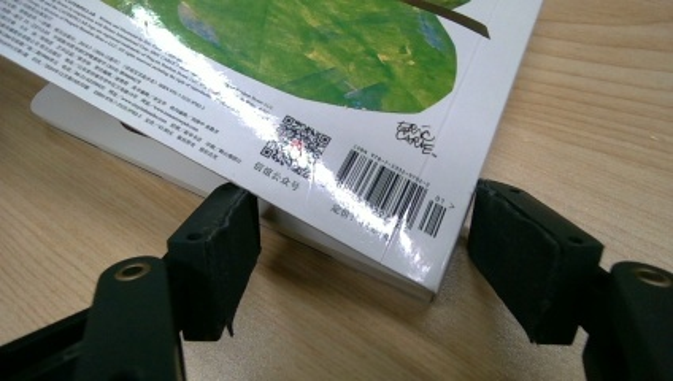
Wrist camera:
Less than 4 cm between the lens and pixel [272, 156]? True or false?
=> false
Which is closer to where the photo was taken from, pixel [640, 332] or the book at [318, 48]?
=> pixel [640, 332]
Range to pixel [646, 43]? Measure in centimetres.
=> 13.6 cm
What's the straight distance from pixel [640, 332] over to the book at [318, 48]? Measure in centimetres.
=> 10.2 cm
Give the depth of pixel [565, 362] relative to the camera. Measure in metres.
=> 0.089 m
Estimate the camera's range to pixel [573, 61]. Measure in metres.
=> 0.136 m
